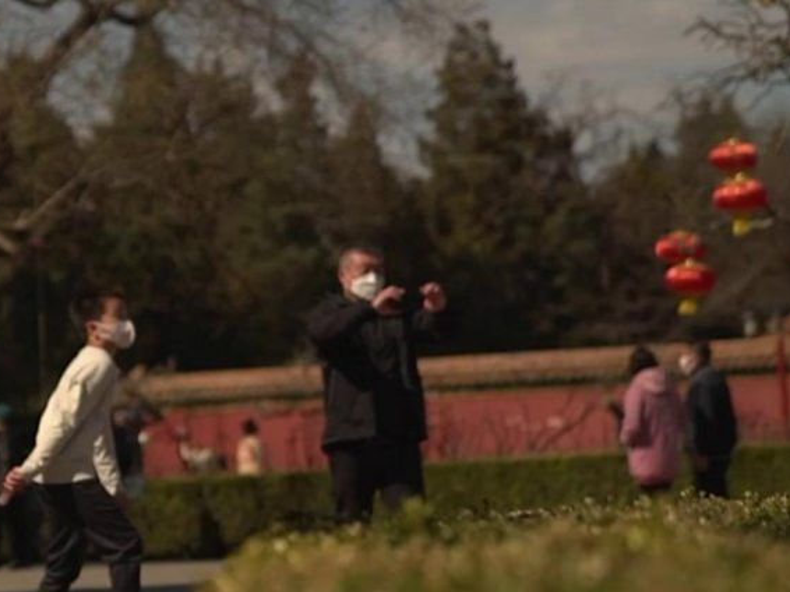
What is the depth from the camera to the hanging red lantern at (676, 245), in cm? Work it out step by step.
Opposite edges: (654, 252), (702, 240)
Physical span across the line of sight ≈ 37.5 cm
Apparent span = √((702 - 654)² + (252 - 240)²) = 49 px
Focal length ≈ 2800 px
Distance = focal length · physical span / apparent span = 2800 · 37.5 / 49 = 2142.9 cm
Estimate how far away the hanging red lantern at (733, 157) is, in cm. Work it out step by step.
Opposite edges: (708, 155), (759, 155)
Physical span across the line of sight ≈ 35.0 cm
Apparent span = 759 - 708 = 51 px
Distance = focal length · physical span / apparent span = 2800 · 35.0 / 51 = 1921.6 cm
